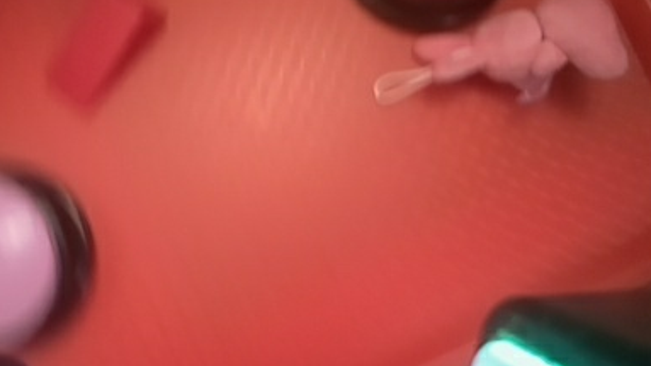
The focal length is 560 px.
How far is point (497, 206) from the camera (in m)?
0.27
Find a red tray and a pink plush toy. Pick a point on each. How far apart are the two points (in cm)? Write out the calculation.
Red tray: pixel (308, 247), depth: about 27.4 cm
Pink plush toy: pixel (520, 48), depth: about 24.9 cm
Gap in the image plane: about 13.2 cm
Depth gap = 27.4 - 24.9 = 2.5 cm
Distance = sqrt(gap in the image plane^2 + depth gap^2) = sqrt(13.2^2 + 2.5^2) = 13.4 cm
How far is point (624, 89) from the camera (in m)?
0.28
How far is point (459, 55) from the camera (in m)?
0.26
